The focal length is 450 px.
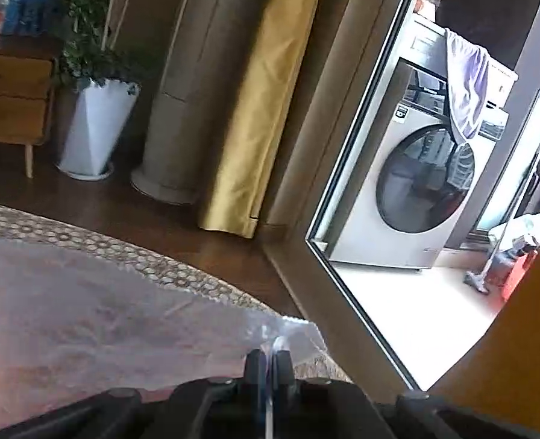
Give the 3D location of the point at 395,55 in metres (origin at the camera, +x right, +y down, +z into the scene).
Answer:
(0.396, -0.527, 1.330)

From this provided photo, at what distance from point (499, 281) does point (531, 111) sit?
2.849ft

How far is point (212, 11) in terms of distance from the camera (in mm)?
1378

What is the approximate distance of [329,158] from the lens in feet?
4.785

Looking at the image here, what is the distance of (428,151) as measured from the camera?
1611 millimetres

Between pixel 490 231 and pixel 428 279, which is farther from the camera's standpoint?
pixel 490 231

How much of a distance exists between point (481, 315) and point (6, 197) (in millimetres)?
1973

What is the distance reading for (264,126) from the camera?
1.440 meters

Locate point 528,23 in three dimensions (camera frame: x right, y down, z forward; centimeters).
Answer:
(111.0, -87.4, 158.2)

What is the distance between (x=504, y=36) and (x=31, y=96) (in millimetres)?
1918

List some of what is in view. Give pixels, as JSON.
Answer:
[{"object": "translucent bubble-textured plastic sheet", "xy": [87, 321]}]

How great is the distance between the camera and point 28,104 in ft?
4.484

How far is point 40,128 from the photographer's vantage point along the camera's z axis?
1.427 metres

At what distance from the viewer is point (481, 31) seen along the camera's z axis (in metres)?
1.785

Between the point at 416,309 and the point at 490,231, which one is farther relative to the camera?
the point at 490,231

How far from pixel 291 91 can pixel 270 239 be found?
1.742ft

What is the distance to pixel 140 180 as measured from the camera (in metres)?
1.699

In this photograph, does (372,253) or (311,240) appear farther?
(372,253)
